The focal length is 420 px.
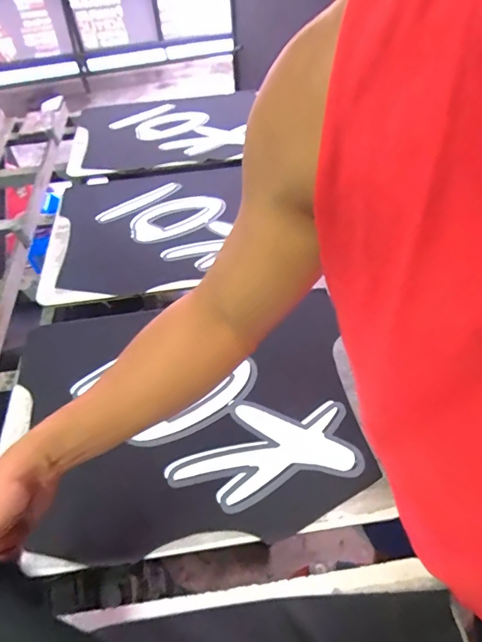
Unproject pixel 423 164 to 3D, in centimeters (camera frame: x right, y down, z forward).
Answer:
(8.9, -7.6, 20.6)

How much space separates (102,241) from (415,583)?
817mm

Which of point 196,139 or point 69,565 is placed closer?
point 69,565

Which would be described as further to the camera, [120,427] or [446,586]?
[446,586]

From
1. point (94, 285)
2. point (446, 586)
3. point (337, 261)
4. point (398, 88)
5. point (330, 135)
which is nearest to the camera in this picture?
point (398, 88)

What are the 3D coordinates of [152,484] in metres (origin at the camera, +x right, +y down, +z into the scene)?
(-0.119, 0.221, 0.572)

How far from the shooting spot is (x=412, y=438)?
14.32 inches

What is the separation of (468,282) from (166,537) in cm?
47.6

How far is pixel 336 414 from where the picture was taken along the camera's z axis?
0.63 metres

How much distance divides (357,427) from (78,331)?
507 mm

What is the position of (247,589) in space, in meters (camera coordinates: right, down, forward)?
(0.007, 0.313, 0.493)

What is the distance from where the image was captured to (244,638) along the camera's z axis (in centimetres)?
46.0

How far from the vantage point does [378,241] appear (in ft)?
0.80

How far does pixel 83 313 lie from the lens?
0.79 metres

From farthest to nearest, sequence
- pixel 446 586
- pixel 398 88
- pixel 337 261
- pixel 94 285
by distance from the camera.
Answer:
pixel 94 285, pixel 446 586, pixel 337 261, pixel 398 88

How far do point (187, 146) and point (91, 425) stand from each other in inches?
37.80

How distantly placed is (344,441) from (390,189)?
454 mm

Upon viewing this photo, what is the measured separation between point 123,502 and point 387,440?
1.156 feet

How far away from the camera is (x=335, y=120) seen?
227 mm

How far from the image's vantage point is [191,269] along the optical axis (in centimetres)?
84.5

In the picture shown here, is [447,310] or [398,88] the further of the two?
[447,310]

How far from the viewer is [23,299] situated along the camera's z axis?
2.886 feet

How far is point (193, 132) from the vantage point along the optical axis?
4.150 feet
